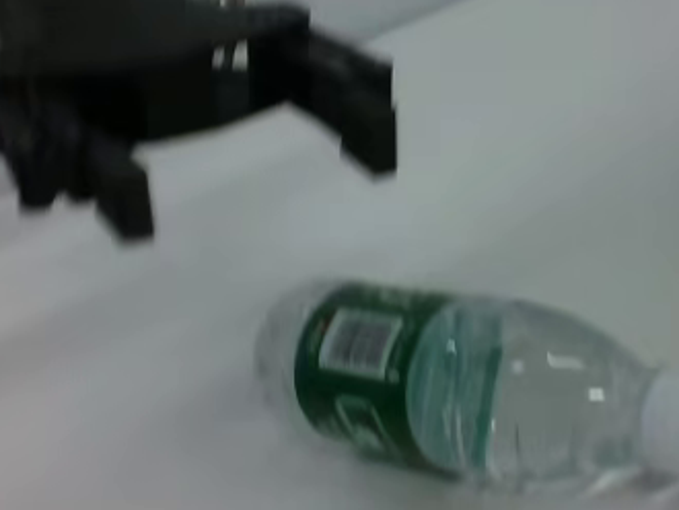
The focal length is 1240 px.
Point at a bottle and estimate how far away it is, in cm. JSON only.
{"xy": [496, 393], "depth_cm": 38.7}
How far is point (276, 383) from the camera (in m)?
0.432
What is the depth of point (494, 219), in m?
0.599
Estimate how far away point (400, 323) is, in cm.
40.4
